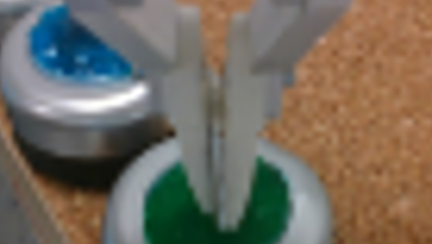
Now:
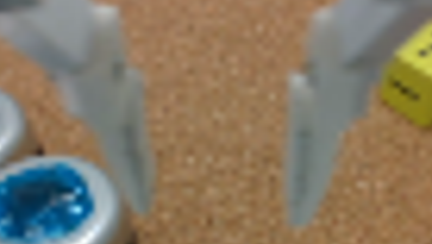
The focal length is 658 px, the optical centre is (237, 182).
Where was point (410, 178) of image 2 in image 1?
out of view
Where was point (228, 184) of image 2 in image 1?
[323, 65]
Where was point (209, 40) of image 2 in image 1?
out of view
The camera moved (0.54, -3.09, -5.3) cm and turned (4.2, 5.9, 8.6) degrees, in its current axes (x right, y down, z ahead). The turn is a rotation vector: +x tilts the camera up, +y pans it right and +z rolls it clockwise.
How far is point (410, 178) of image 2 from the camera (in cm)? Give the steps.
Match in image 1: out of view, so can't triangulate
Estimated depth ≈ 31.7 cm
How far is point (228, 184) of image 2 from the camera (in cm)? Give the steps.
Match in image 1: (323, 65)
Lens distortion: small
Without the rotation = (323, 65) rotated by (-4.2, -5.9, -8.6) degrees = (240, 108)
Parallax in y = 108 - 184 = -76 px
Pixels from centre = 108 - 182 = -74 px
Depth = (focal length × move down - pixels from centre × move ahead) / parallax = (658 × (-3.09) - (-74) × (-5.3)) / (-76) = (-2033.22 - 392.2) / (-76) = -2425.42 / (-76) = 31.9 cm
